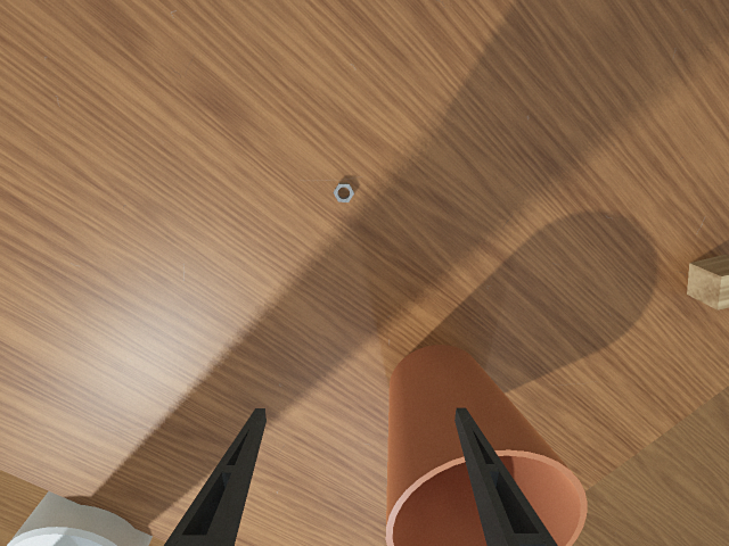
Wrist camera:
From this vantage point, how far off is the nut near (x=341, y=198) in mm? 212
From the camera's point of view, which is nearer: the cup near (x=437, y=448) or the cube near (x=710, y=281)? cup
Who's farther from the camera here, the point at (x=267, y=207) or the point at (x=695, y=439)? point at (x=695, y=439)
